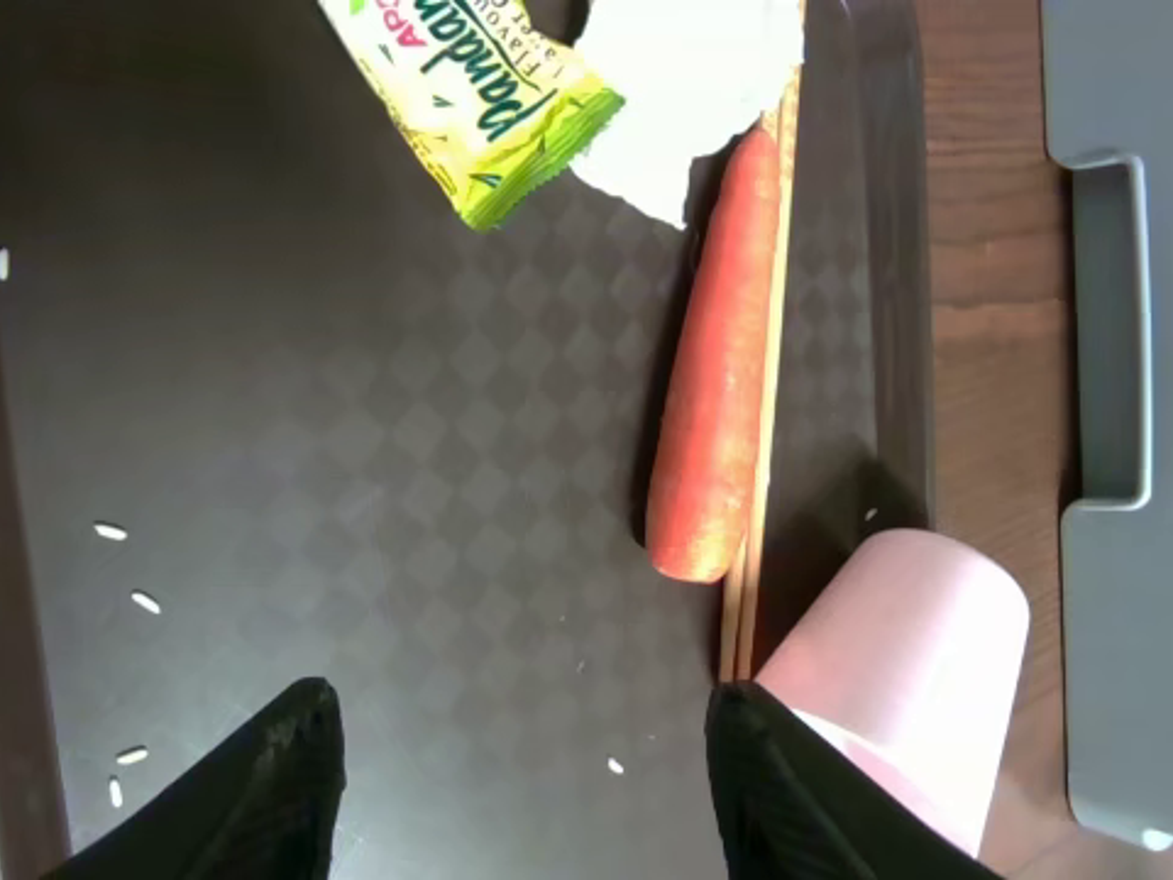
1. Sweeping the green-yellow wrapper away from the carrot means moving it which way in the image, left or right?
left
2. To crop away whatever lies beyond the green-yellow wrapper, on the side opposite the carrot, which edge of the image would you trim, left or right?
left
